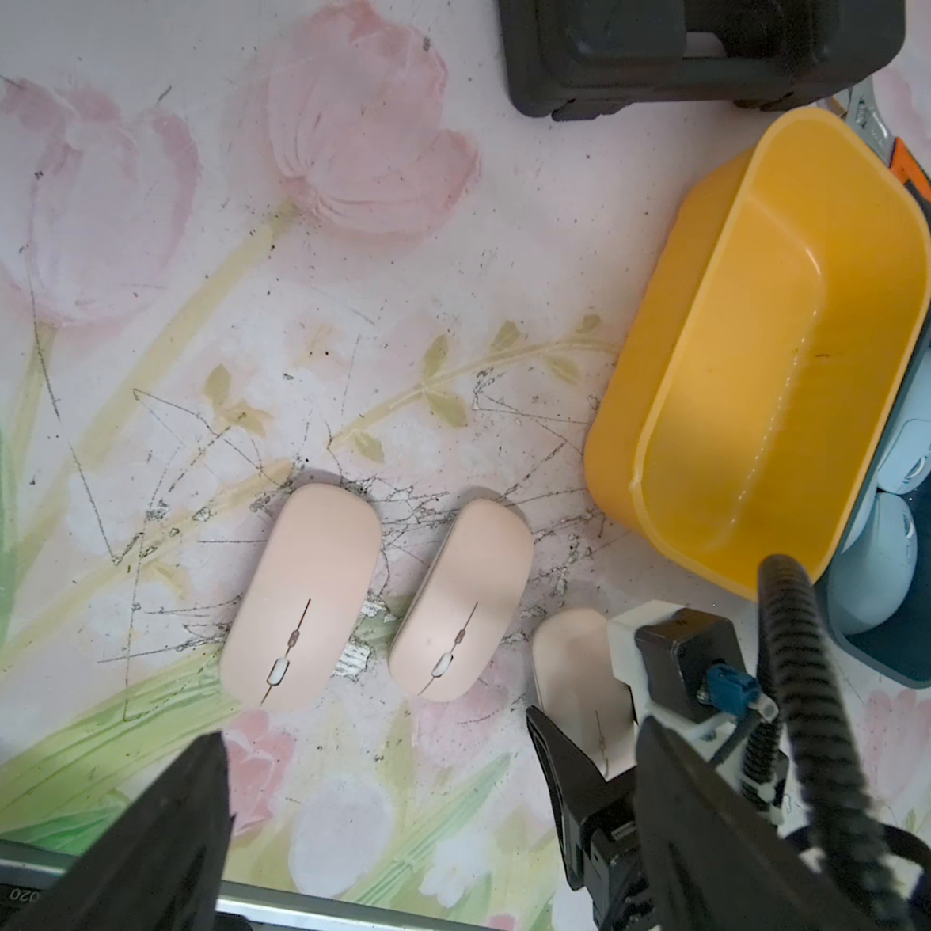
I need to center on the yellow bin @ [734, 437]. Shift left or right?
right
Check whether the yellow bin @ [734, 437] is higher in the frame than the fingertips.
yes
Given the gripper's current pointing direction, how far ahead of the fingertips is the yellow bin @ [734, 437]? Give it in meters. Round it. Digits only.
0.27
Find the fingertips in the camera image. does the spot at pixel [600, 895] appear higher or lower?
lower
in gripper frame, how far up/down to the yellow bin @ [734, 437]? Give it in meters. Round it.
down: 0.06
